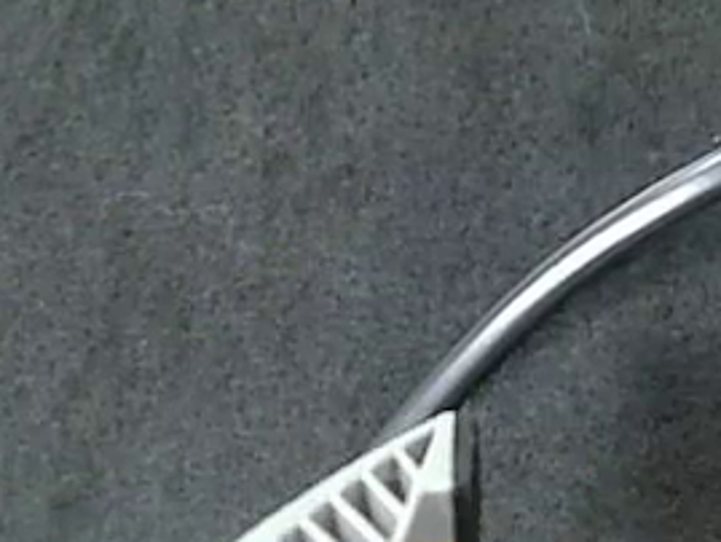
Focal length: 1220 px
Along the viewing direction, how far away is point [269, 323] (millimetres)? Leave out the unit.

163

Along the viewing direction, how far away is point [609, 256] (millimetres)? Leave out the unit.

144

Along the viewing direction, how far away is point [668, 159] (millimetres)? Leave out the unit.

144

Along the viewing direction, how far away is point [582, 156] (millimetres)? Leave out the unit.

149

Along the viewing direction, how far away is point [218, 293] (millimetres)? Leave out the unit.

167

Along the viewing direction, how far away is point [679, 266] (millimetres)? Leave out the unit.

142

